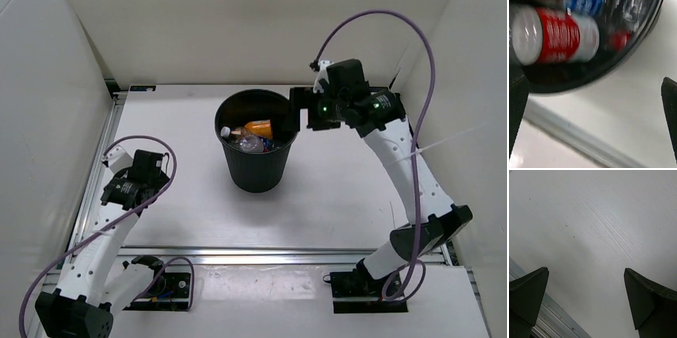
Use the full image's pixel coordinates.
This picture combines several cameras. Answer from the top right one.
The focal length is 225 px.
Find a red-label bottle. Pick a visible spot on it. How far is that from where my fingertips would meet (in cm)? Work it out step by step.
Where the fingertips would meet: at (594, 80), depth ≈ 14.9 cm
Red-label bottle: at (544, 34), depth ≈ 22.7 cm
Forward = object depth - fingertip depth = 22.7 - 14.9 = 7.8 cm
Right of the fingertips ≈ -5.4 cm
Down from the fingertips ≈ -3.8 cm
Distance = √(forward² + right² + down²) = √(7.8² + (-5.4)² + (-3.8)²) = 10.2 cm
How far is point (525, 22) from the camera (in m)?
0.219
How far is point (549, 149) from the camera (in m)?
0.528
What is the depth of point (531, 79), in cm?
23.3
